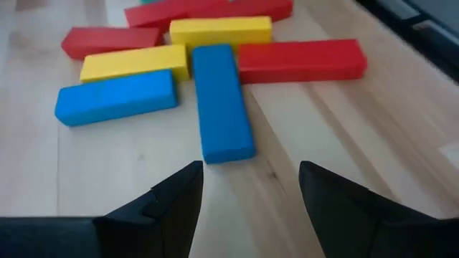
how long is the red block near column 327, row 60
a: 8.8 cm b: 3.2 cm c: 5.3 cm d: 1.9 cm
a: 8.8 cm
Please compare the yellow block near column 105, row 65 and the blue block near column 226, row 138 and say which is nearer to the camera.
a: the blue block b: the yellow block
a: the blue block
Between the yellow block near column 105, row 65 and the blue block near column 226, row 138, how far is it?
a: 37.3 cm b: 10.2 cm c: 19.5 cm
b: 10.2 cm
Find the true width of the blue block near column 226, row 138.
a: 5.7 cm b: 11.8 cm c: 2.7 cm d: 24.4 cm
c: 2.7 cm
